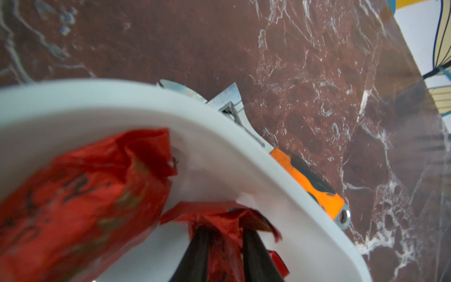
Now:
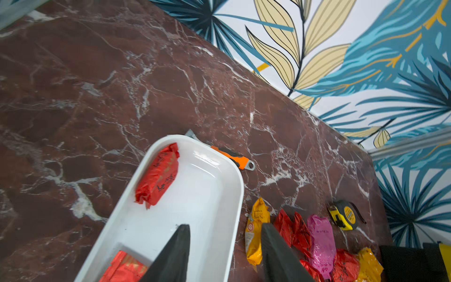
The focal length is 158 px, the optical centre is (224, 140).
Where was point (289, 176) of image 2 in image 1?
[391, 244]
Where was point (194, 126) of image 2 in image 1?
[245, 79]
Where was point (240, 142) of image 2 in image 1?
[331, 153]
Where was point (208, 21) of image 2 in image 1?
out of view
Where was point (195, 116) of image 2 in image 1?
[254, 53]
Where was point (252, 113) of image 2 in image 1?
[367, 92]
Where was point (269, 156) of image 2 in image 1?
[371, 196]
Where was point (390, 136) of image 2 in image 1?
out of view
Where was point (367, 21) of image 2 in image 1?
out of view
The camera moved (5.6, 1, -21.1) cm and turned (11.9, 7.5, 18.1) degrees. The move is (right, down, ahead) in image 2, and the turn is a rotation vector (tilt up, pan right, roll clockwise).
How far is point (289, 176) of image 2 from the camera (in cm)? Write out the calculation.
Same point in image 1: (391, 244)
Lens distortion: small, but non-square pixels can throw off triangulation
Depth ≈ 42.7 cm
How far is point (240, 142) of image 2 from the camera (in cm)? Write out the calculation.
Same point in image 1: (331, 153)
Lens distortion: small
With the camera's turn undone = (331, 153) rotated by (-11.9, -7.5, -18.1) degrees = (309, 155)
Disparity in x = 309 - 240 = 69 px
Pixels from centre = 309 - 224 = 85 px
Depth = (focal length × move right - pixels from centre × move ahead) / disparity = (158 × 5.6 - 85 × (-21.1)) / 69 = (884.8 - (-1793.5)) / 69 = 2678.3 / 69 = 38.8 cm
